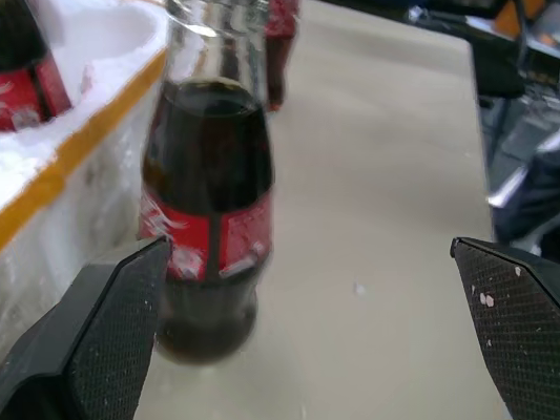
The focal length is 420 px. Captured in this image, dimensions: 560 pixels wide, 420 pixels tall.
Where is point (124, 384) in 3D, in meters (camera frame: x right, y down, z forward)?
(-0.027, 0.031, 0.071)

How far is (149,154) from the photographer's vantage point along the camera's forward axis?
14.6 centimetres

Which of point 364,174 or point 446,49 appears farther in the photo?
point 446,49

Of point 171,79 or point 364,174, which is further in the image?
point 364,174

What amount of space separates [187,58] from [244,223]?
60 mm

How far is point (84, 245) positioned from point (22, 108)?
6.9cm

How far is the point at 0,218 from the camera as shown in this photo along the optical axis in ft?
0.453

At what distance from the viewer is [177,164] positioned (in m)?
0.140

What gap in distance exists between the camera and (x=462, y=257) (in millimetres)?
101

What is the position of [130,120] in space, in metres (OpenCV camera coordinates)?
(-0.075, -0.045, 0.207)

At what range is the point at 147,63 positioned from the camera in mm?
214

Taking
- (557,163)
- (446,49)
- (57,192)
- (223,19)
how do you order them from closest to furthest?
(223,19), (57,192), (446,49), (557,163)

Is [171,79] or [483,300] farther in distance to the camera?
[171,79]

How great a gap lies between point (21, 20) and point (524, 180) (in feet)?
3.621

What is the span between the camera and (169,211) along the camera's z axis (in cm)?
14.9

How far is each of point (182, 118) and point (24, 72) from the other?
83 millimetres

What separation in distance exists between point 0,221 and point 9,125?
0.054 metres

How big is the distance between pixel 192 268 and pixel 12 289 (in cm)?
7.1

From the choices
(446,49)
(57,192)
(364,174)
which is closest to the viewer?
(57,192)

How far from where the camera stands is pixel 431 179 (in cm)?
36.4

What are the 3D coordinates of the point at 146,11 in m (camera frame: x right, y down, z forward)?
(-0.082, -0.123, 0.255)

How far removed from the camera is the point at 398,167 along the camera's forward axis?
0.366m

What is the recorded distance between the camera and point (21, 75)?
0.166m
